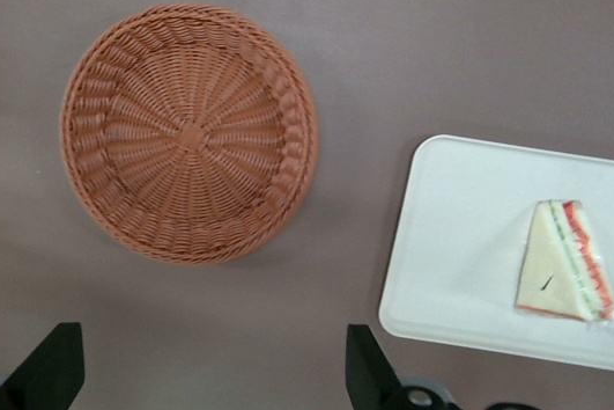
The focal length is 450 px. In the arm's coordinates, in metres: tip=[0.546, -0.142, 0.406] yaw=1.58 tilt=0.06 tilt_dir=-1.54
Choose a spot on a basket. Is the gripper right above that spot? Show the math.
Basket: pixel (191, 130)
Going straight down, the gripper lands at: (260, 175)
Offset right in the picture ~ -0.082 m
Offset up in the picture ~ 0.055 m
Picture right, in the arm's axes = (cos(yaw), sin(yaw)) = (cos(1.58), sin(1.58)) = (-0.009, 1.000)
Picture up, in the arm's axes = (-sin(yaw), cos(yaw)) = (-1.000, -0.009)
Move = offset right * picture right + offset up * picture up = -0.082 * (-0.009, 1.000) + 0.055 * (-1.000, -0.009) = (-0.054, -0.082) m
Target = tip + move = (0.546, -0.142) + (-0.054, -0.082) = (0.492, -0.224) m
Distance to move = sqrt((-0.054)**2 + (-0.082)**2) = 0.098 m
Lined up (within 0.02 m)? 0.098 >= 0.02, so no
